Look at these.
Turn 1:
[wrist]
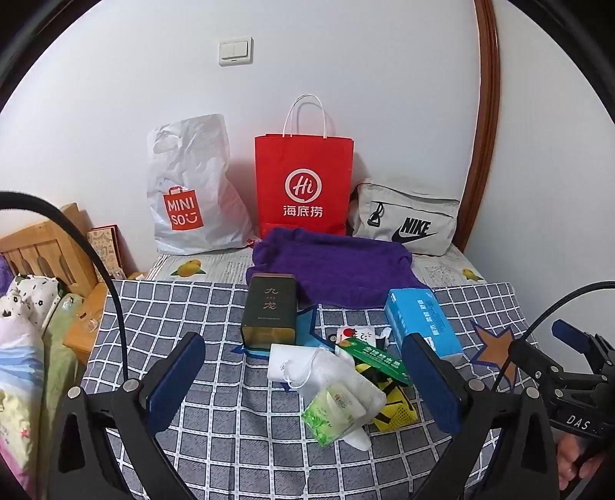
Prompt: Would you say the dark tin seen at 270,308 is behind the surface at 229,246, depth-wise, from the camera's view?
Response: no

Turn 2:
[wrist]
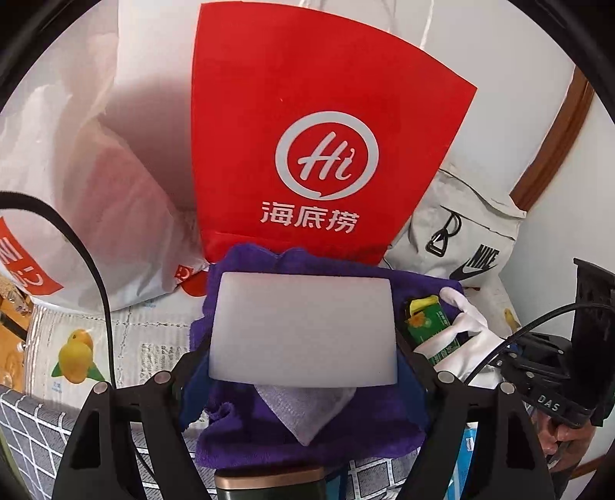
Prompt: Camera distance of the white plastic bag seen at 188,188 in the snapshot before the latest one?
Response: 17.1 in

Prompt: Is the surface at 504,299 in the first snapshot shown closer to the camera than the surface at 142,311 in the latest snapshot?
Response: no

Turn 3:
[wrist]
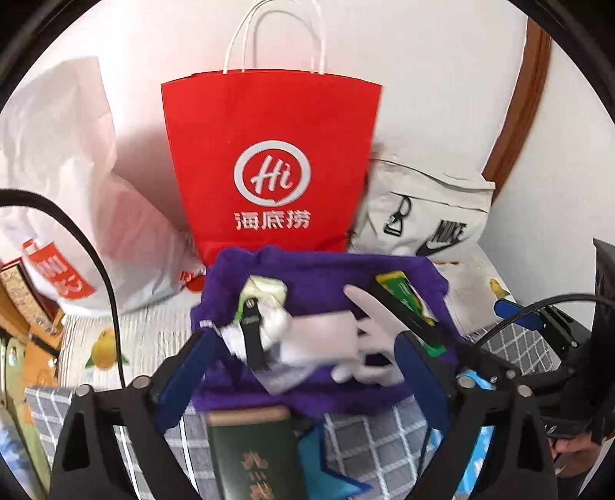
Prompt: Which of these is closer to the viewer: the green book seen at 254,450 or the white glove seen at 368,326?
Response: the green book

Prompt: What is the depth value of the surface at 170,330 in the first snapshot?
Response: 14.3 in

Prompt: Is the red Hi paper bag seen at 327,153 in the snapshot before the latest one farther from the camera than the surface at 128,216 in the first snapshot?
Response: no

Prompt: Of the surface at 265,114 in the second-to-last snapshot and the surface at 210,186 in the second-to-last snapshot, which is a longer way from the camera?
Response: the surface at 210,186 in the second-to-last snapshot

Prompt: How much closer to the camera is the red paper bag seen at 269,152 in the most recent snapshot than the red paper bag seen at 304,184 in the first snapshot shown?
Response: 12.2 in

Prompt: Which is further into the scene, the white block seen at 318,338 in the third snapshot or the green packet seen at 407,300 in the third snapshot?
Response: the green packet

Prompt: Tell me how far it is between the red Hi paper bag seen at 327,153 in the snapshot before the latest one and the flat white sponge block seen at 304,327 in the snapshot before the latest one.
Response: 5.5 in

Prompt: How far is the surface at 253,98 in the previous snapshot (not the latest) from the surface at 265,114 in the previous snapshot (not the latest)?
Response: 0.6 in

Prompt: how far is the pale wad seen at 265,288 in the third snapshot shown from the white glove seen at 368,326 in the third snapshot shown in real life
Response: 5.5 in

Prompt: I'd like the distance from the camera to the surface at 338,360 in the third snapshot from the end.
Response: 10.7 in

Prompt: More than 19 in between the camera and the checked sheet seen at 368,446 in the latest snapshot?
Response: no

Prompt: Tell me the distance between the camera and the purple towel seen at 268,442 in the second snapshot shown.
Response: 6.0 in

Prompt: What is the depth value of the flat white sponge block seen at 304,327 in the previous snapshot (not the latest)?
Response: 3.8 in

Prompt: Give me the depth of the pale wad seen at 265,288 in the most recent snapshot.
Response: 11.9 in

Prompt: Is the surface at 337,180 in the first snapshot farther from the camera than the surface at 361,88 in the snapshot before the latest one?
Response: yes

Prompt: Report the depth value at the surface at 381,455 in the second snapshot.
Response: 6.5 in

